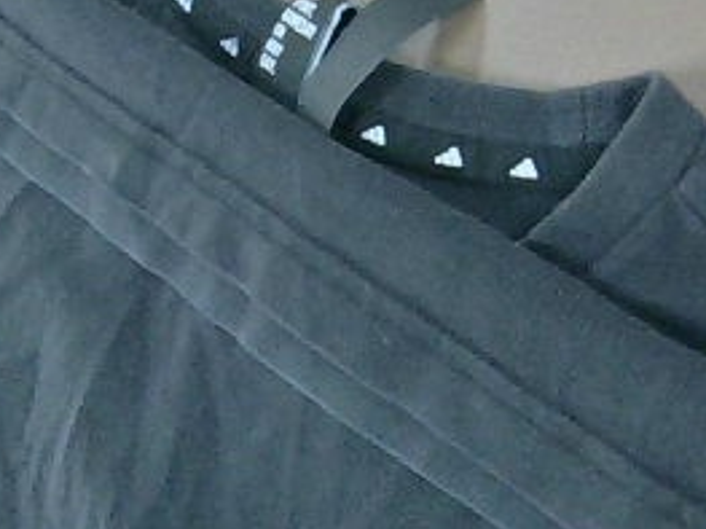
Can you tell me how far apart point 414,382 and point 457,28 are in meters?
0.09

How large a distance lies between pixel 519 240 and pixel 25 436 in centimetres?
14.8

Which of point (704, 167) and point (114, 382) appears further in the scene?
point (114, 382)

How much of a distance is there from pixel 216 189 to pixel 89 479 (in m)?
0.09

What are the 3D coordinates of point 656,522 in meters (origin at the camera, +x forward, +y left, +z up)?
(0.253, -0.060, -0.051)

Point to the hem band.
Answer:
[430,361]

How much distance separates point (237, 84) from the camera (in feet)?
1.02

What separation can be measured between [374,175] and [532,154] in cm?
3.6

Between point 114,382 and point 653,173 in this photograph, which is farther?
point 114,382

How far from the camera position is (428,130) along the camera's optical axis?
11.60 inches

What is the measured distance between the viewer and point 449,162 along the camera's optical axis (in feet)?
0.96

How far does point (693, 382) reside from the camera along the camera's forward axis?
0.25 metres

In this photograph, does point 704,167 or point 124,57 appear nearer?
point 704,167

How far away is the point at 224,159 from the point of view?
30.7cm

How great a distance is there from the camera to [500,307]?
0.27 meters

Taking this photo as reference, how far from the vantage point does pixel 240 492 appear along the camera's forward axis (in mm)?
305

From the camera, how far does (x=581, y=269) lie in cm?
27.4

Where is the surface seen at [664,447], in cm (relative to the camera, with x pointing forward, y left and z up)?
(25.2, -6.1, -3.6)
